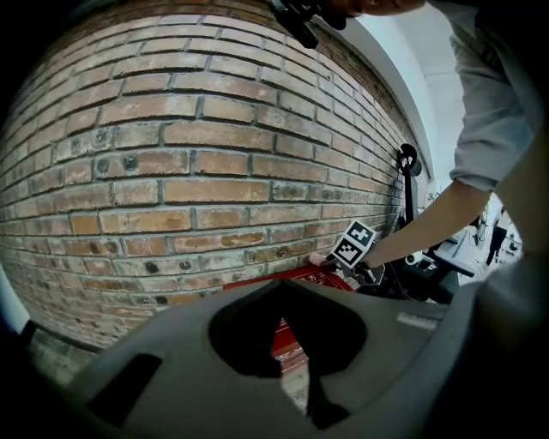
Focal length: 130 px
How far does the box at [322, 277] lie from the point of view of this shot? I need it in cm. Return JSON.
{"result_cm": 38.3}
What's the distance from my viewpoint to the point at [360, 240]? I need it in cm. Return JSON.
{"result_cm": 24.8}
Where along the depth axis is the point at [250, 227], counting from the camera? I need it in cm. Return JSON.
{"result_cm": 32.0}
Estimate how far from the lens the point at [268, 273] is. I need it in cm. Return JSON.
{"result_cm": 39.0}
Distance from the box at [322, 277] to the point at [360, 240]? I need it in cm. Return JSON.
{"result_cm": 20.0}
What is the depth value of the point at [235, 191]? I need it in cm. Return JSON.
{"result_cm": 27.8}
